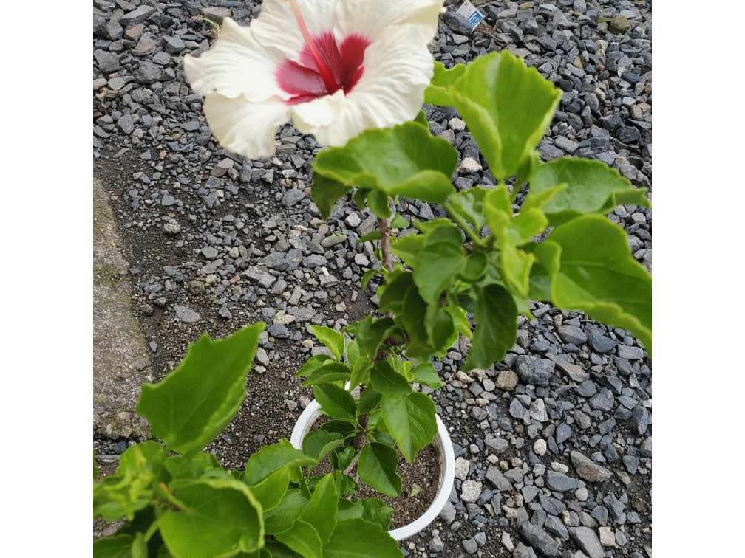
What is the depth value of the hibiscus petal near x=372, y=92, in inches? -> The depth of the hibiscus petal near x=372, y=92 is 20.7 inches.
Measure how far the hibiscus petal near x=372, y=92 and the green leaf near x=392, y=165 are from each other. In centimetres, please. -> The direct distance between the hibiscus petal near x=372, y=92 and the green leaf near x=392, y=165 works out to 4.4 centimetres.
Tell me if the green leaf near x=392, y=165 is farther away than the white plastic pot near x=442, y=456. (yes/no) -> No.
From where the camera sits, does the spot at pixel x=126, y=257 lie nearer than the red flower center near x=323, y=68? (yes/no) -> No.
